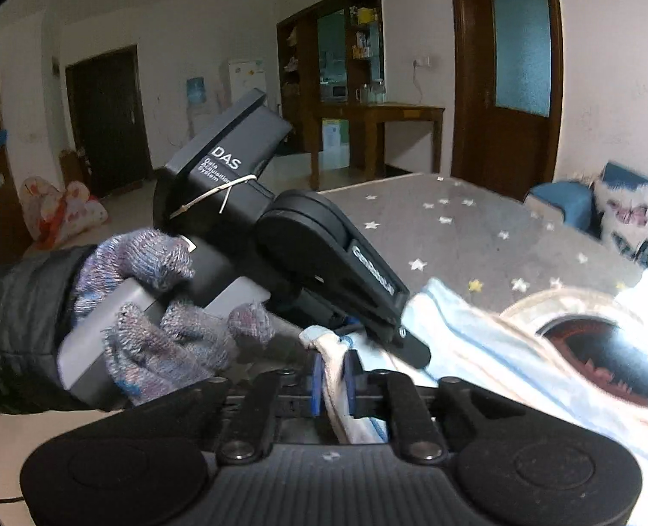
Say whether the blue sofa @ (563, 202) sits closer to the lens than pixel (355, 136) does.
yes

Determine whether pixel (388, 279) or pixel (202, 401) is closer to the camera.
pixel (202, 401)

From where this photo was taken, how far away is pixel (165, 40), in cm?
about 307.1 centimetres

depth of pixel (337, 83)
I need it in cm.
about 412.6 centimetres

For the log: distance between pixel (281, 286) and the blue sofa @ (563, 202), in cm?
about 127.5 centimetres

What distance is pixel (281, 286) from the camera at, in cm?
about 17.6 centimetres

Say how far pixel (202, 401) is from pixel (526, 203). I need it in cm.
about 134.1 centimetres

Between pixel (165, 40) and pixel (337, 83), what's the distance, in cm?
about 253.7 centimetres

